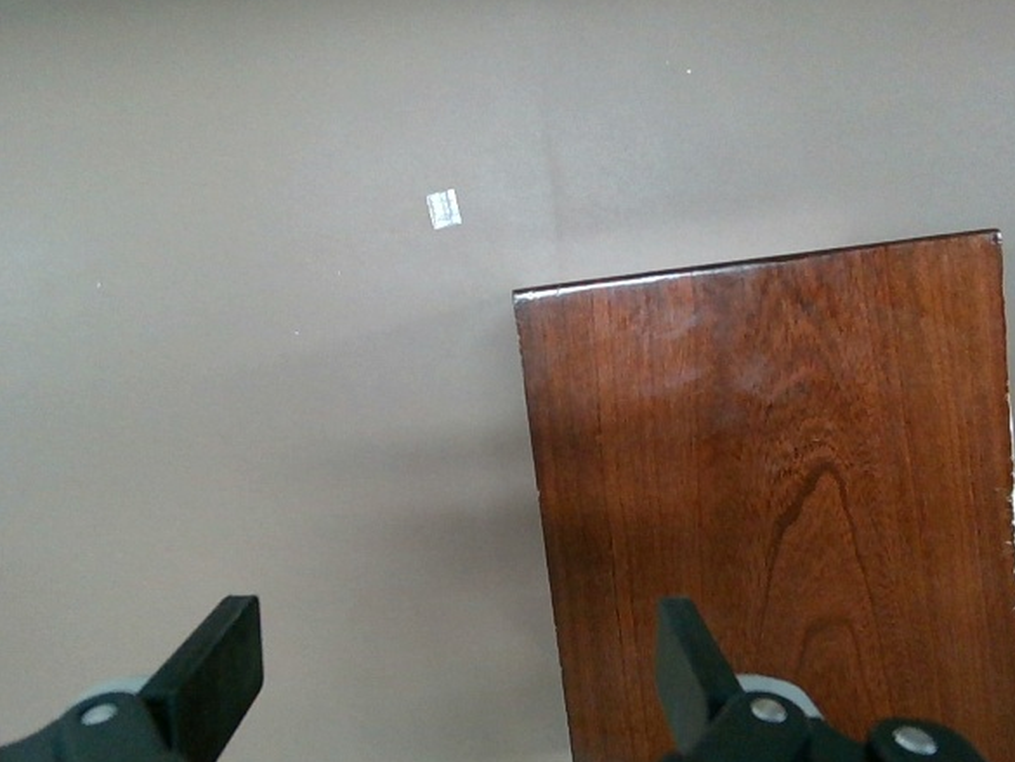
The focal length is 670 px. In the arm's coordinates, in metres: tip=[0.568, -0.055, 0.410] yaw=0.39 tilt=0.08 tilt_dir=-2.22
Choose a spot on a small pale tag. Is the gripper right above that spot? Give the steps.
Small pale tag: at (445, 210)
Going straight down, the gripper lands at: (524, 369)
Offset right in the image ≈ -0.064 m
Offset up in the image ≈ 0.134 m
Image right, in the arm's axes = (cos(yaw), sin(yaw)) = (cos(0.39), sin(0.39)) = (0.925, 0.380)
Image up, in the arm's axes = (-sin(yaw), cos(yaw)) = (-0.380, 0.925)
Move = offset right × image right + offset up × image up = -0.064 × (0.925, 0.380) + 0.134 × (-0.380, 0.925) = (-0.110, 0.100) m
Goal = tip + move = (0.568, -0.055) + (-0.110, 0.100) = (0.458, 0.045) m
Length of the move = √((-0.110)² + 0.100²) = 0.149 m
Lined up (within 0.02 m)? 0.149 ≥ 0.02, so no
